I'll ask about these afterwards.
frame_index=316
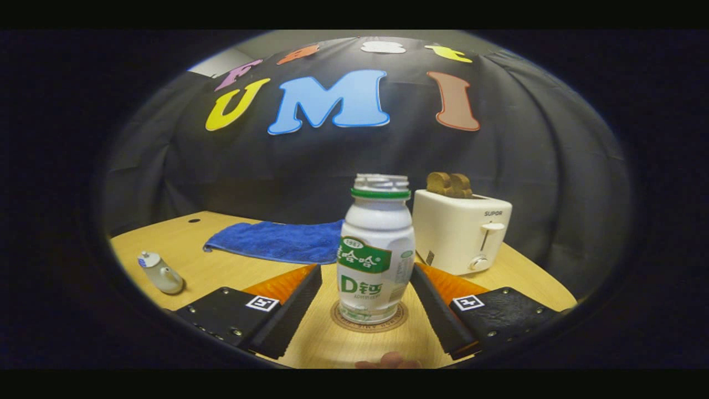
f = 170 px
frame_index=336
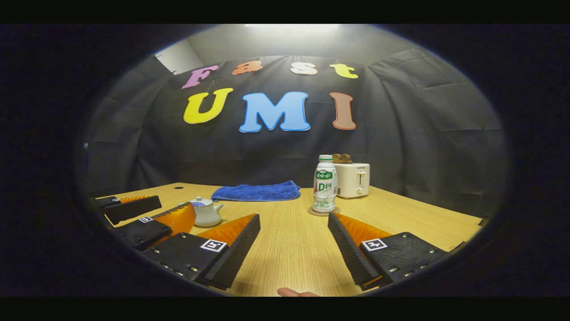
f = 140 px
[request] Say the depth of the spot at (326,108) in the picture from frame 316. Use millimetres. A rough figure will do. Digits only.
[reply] 359
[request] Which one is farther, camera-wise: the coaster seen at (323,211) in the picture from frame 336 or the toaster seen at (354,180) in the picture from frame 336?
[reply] toaster
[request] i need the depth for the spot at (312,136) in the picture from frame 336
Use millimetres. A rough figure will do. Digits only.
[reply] 644
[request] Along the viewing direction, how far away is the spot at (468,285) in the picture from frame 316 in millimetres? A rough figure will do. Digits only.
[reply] 88
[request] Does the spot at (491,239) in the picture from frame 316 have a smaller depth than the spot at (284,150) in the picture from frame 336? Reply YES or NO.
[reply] YES
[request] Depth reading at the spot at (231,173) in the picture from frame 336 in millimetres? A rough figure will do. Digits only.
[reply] 669
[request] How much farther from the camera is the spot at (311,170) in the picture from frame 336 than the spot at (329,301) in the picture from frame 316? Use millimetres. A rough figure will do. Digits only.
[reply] 475
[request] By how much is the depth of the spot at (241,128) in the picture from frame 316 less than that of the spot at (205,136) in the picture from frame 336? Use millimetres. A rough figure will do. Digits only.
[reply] 241
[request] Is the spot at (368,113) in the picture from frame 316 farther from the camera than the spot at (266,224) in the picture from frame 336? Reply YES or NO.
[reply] YES
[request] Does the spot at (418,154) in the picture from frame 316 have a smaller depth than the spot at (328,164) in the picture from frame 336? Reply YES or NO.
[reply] NO
